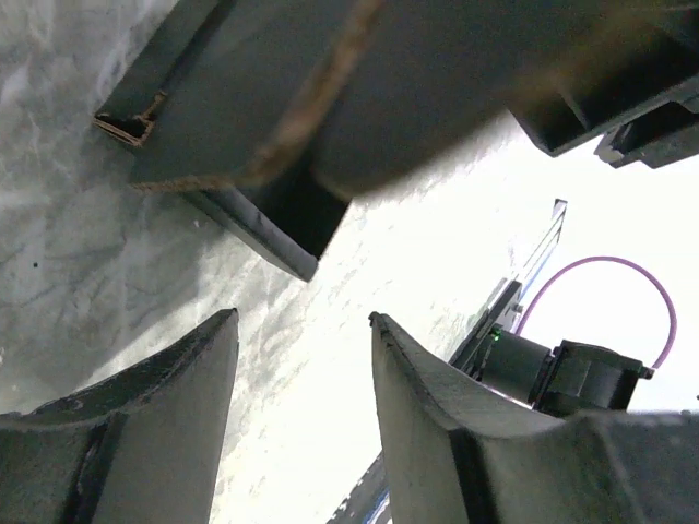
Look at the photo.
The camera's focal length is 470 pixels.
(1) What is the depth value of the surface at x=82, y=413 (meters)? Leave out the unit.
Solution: 0.069
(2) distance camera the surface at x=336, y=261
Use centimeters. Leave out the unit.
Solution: 22.7
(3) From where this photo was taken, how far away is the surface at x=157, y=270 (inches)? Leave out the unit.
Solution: 5.6
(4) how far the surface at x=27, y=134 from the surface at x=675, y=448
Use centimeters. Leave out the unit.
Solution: 12.4
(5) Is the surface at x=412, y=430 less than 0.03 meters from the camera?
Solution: no
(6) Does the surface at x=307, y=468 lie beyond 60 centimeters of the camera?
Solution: no
